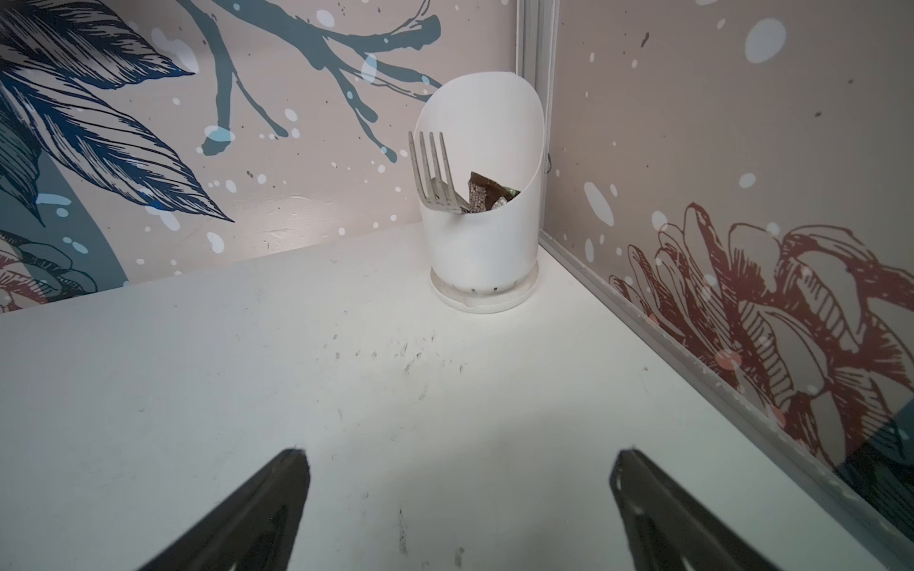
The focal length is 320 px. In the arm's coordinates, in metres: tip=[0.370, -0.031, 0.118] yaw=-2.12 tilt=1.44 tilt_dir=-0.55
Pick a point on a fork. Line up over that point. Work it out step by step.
Fork: at (439, 195)
Where the gripper would land: below the image
Offset right in the image ≈ -0.016 m
Offset up in the image ≈ 0.214 m
Image right, in the arm's axes = (cos(yaw), sin(yaw)) = (cos(-2.12), sin(-2.12)) = (-0.522, -0.853)
Image up, in the arm's axes = (-sin(yaw), cos(yaw)) = (0.853, -0.522)
Move = offset right × image right + offset up × image up = -0.016 × (-0.522, -0.853) + 0.214 × (0.853, -0.522) = (0.191, -0.098) m
Goal = tip + move = (0.370, -0.031) + (0.191, -0.098) = (0.561, -0.129) m
Distance to move = √(0.191² + (-0.098)²) = 0.215 m
Lined up before the move (within 0.02 m)? 0.215 ≥ 0.02, so no
